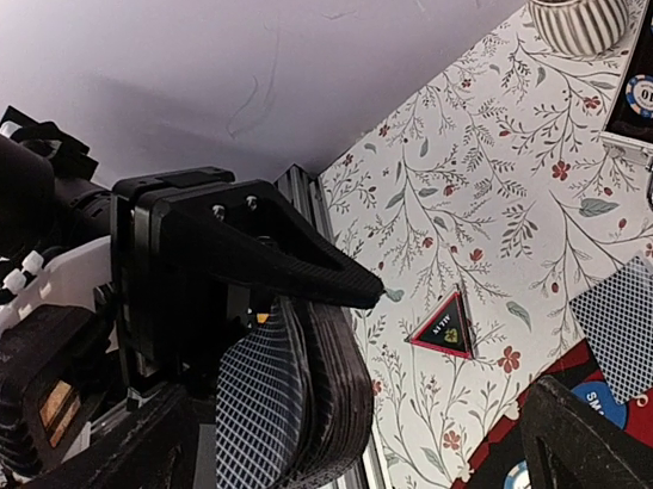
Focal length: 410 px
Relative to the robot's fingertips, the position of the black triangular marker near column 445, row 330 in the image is higher.
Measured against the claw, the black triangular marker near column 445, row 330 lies right.
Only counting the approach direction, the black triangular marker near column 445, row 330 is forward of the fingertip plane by 18 cm.
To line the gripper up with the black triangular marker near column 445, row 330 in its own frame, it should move 8 cm to the right and 15 cm down.
